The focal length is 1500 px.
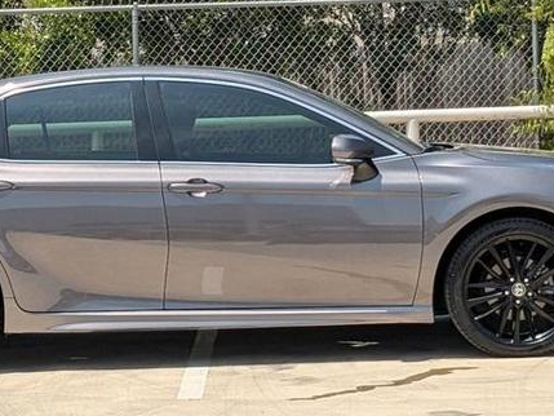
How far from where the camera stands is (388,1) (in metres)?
12.7

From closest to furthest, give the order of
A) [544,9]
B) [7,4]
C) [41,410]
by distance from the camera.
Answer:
[41,410], [544,9], [7,4]

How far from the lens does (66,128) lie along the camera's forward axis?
314 inches

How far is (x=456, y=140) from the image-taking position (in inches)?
569

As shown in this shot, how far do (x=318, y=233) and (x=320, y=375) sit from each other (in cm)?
73

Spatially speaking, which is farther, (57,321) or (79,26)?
(79,26)

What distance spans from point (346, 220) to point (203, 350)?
1.28 m

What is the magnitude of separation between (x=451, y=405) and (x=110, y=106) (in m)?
2.44

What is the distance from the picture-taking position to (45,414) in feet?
23.1

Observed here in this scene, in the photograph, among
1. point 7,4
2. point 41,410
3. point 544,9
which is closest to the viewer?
point 41,410

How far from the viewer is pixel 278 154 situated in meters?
7.88

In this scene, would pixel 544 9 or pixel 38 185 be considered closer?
pixel 38 185

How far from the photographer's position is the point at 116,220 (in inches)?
305

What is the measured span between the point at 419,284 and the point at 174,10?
6291 millimetres

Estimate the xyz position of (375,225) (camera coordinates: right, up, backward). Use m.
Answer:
(0.51, -0.09, -7.77)

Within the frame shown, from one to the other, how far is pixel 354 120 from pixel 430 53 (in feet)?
20.1

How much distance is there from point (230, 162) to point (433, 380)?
5.04 feet

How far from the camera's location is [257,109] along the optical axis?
7990 mm

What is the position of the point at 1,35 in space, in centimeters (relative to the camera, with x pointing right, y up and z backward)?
(-251, 158, -1369)

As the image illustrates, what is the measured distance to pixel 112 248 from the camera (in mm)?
7767

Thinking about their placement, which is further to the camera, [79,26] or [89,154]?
[79,26]

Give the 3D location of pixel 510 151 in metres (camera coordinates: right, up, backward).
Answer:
(1.27, 0.30, -8.20)

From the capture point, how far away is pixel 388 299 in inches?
309
